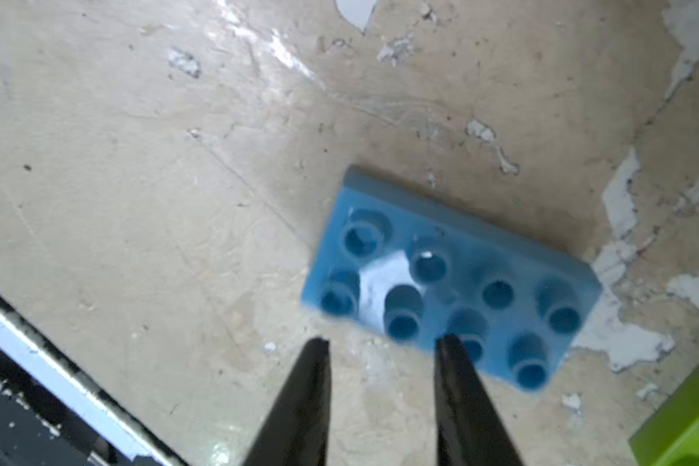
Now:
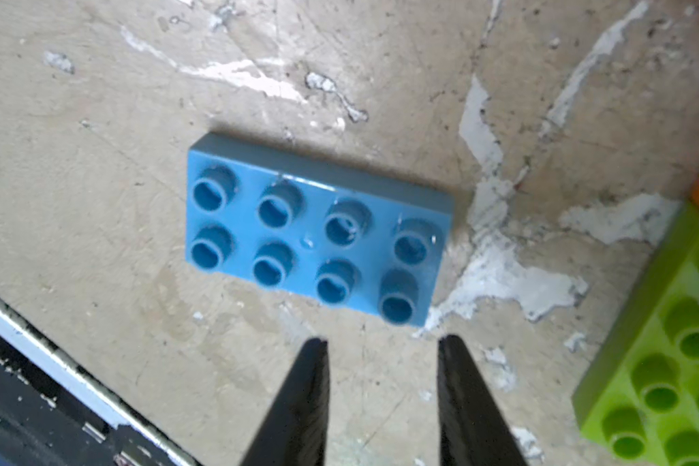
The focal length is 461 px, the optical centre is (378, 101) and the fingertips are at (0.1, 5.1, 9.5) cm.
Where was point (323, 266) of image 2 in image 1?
[458, 322]
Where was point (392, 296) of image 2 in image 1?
[532, 362]
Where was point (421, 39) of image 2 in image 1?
[594, 106]
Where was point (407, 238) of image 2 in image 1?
[568, 310]
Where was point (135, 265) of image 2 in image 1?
[210, 289]
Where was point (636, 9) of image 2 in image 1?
out of view
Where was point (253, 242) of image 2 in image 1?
[385, 285]
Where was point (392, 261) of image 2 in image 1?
[533, 325]
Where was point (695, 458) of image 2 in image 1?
out of view
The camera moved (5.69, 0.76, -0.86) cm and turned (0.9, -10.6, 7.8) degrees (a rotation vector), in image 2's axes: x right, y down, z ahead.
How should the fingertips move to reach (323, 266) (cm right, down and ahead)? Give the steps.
Same point in image 1: (458, 322)
Lens distortion: small
Corrected for the turn = (458, 322) rotated by (-0.9, 10.6, -7.8) degrees = (583, 324)
Parallax in x = 583 - 323 = 260 px
Pixels from centre = 583 - 378 = 205 px
Depth = (focal length · move right - pixels from centre · move ahead) / parallax = (461 · 5.69 - 205 · (-0.86)) / 260 = (2623.09 - (-176.3)) / 260 = 2799.39 / 260 = 10.8 cm
Right of the camera ≈ -1.3 cm
Down from the camera ≈ 3.6 cm
From the fingertips = (right, down, depth) - fingertips = (-1.3, 3.6, 10.8) - (0.1, 5.1, 9.5) = (-1.4, -1.5, 1.3) cm
Between the fingers? no
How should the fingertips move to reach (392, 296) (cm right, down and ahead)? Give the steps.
Same point in image 1: (532, 362)
Lens distortion: small
Corrected for the turn = (532, 362) rotated by (-0.9, 10.6, -7.8) degrees = (676, 365)
Parallax in x = 676 - 392 = 284 px
Pixels from centre = 676 - 378 = 298 px
Depth = (focal length · move right - pixels from centre · move ahead) / parallax = (461 · 5.69 - 298 · (-0.86)) / 284 = (2623.09 - (-256.28)) / 284 = 2879.37 / 284 = 10.1 cm
Right of the camera ≈ 0.3 cm
Down from the camera ≈ 4.0 cm
From the fingertips = (right, down, depth) - fingertips = (0.3, 4.0, 10.1) - (0.1, 5.1, 9.5) = (0.2, -1.1, 0.6) cm
Between the fingers? maybe
